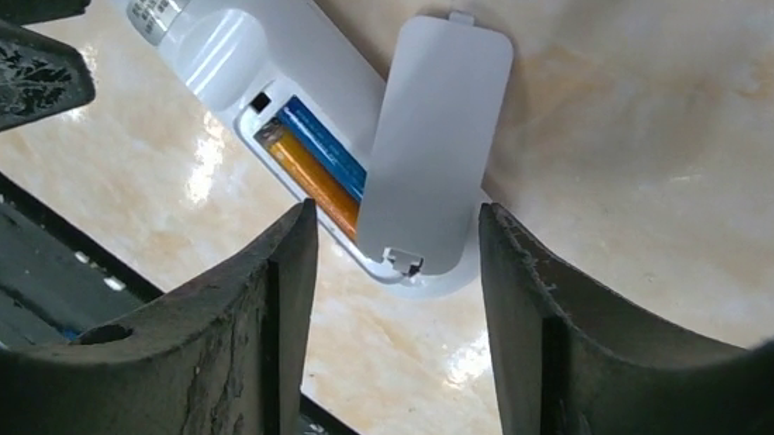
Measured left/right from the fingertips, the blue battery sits 25 mm left.
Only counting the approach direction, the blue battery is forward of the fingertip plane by 20 mm.
